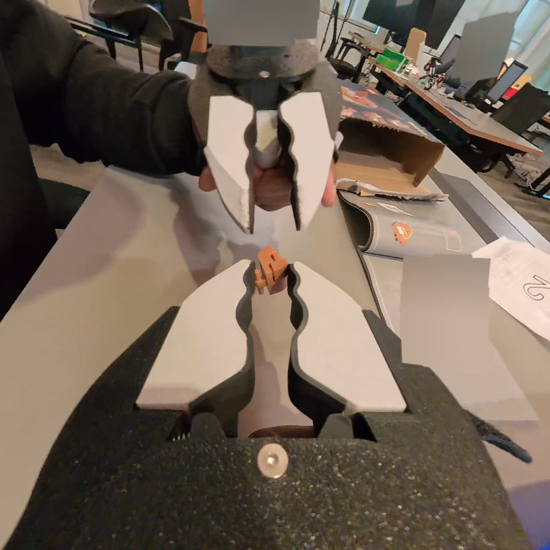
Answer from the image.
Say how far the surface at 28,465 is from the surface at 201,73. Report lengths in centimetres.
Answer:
24.4
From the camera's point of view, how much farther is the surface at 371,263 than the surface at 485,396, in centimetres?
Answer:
7.9
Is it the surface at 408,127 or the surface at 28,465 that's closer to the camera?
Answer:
surface at 28,465
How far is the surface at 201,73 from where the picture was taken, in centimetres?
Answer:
17.0
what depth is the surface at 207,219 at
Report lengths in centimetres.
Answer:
28.6
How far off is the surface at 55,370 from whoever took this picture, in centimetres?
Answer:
15.7
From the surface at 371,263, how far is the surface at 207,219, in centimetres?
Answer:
19.7
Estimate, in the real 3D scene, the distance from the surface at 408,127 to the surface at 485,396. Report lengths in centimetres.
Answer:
45.2
